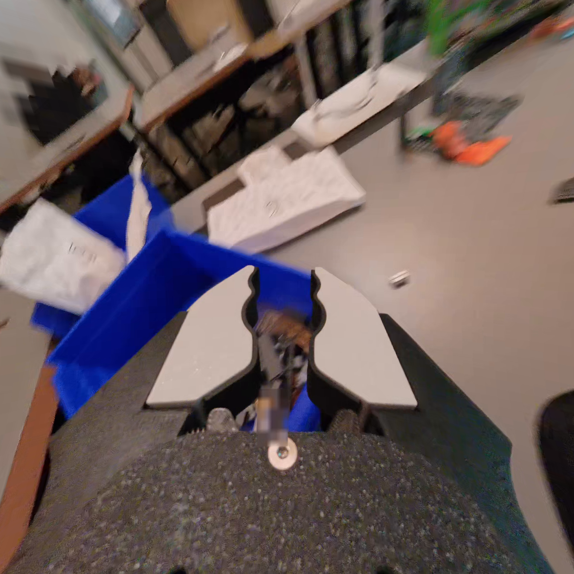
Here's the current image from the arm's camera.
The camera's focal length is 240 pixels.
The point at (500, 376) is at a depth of 0.201 metres.
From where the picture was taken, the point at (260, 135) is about 2.142 metres away.
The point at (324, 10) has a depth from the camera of 0.368 metres.
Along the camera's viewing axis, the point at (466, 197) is 0.296 metres out.
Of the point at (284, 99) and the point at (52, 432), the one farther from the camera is the point at (284, 99).
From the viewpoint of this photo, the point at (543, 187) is 0.265 metres away.
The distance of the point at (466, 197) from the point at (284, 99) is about 2.702 metres.
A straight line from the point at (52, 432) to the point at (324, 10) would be 0.727 metres long.
